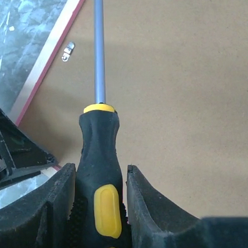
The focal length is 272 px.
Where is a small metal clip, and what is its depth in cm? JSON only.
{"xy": [68, 50], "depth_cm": 32.5}
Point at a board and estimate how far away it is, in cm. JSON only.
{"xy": [229, 80], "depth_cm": 27.0}
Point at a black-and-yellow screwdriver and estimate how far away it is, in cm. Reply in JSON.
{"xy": [101, 149], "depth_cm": 12.5}
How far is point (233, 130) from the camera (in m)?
0.271
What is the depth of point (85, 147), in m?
0.129
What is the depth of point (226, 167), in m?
0.275
